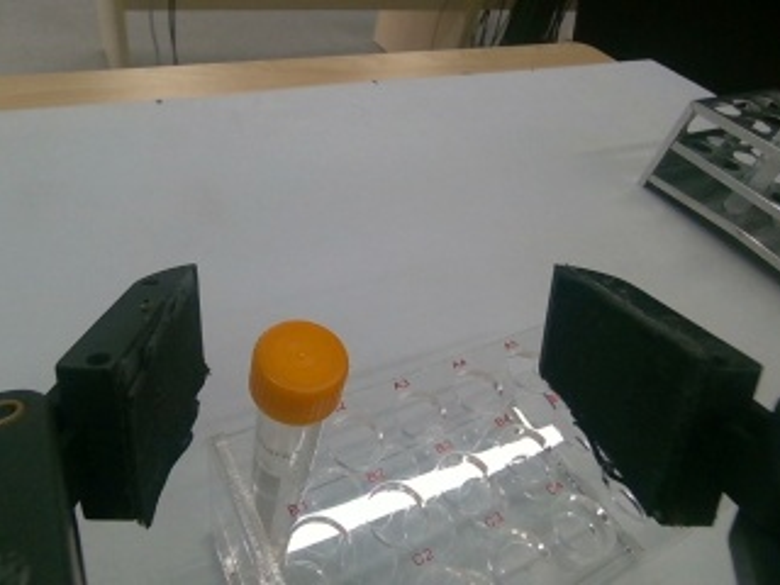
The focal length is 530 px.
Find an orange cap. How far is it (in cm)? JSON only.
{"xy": [298, 359], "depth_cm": 11.2}
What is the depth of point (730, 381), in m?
0.07
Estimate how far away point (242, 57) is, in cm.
202.1
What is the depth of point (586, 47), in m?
0.70
